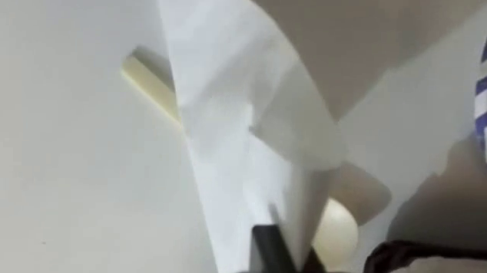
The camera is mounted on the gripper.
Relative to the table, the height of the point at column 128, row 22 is 0.0 centimeters.
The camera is 27.6 centimeters above the table.
